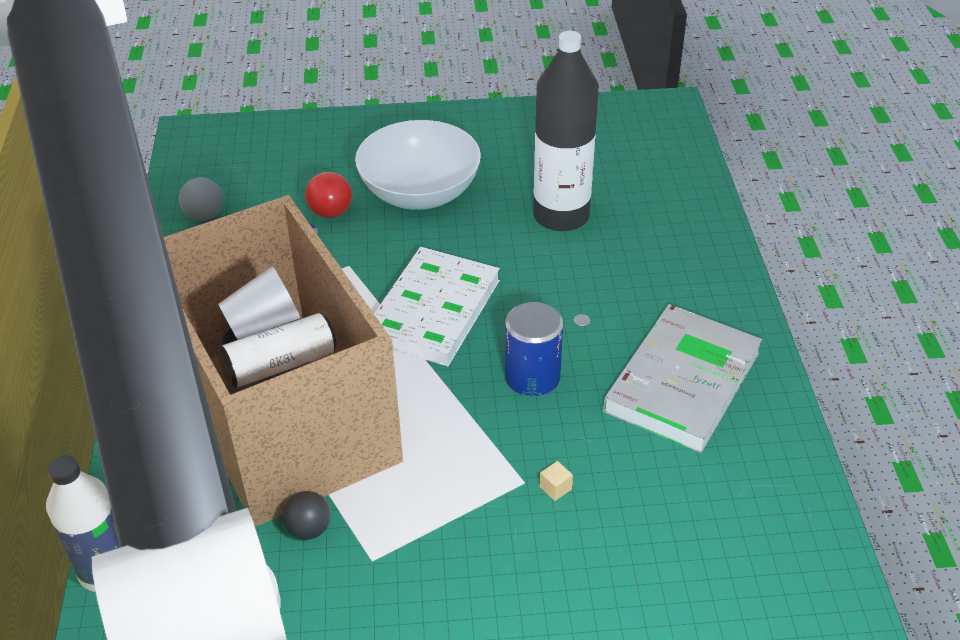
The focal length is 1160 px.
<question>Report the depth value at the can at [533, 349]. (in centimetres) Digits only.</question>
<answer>147</answer>
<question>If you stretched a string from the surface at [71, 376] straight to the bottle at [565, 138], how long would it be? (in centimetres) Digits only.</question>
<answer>97</answer>
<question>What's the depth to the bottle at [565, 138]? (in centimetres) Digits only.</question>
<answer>166</answer>
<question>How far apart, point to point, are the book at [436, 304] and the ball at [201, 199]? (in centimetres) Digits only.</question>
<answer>41</answer>
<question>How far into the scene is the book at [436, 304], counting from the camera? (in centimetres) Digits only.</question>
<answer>163</answer>
